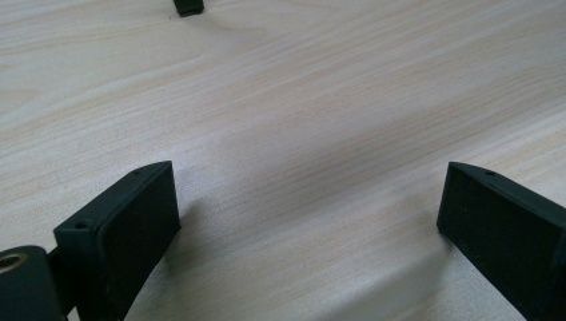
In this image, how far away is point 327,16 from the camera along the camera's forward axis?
17.4 centimetres

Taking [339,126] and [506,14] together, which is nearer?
[339,126]

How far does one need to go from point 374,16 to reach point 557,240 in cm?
15.5

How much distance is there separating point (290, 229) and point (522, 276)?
0.071 m

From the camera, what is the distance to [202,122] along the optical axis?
0.447ft

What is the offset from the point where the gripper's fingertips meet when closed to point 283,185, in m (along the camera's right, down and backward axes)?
(-0.010, 0.004, -0.010)

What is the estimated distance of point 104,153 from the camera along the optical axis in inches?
5.02

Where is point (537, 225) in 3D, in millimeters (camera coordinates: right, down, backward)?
(58, 15, -65)

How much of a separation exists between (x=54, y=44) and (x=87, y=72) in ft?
0.103

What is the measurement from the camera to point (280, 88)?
147 mm

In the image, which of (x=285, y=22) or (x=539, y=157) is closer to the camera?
(x=539, y=157)

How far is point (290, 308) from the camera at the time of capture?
0.101 meters

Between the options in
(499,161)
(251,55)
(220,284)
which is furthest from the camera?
(251,55)

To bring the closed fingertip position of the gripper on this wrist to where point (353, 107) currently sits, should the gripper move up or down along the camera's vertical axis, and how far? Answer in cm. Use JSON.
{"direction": "up", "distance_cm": 3.2}

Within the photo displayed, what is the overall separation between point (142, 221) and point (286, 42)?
0.128 meters

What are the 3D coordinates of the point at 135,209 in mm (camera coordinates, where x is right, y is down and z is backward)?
(-35, 12, -69)

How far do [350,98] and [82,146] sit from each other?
0.128m

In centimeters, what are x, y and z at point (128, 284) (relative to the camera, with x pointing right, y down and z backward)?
(-3.6, 2.9, -6.7)

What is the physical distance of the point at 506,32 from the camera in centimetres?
17.1

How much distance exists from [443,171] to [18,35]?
23.4cm

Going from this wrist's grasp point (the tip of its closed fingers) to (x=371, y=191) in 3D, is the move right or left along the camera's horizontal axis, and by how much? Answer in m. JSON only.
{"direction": "right", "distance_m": 0.027}

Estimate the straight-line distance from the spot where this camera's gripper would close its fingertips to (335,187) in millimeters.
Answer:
17

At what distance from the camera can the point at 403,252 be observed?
0.362 ft

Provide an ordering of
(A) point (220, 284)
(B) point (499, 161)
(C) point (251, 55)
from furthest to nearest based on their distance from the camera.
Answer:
(C) point (251, 55) > (B) point (499, 161) > (A) point (220, 284)

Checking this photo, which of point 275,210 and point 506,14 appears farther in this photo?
point 506,14

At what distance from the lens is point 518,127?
0.456ft

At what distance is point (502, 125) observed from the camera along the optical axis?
140mm
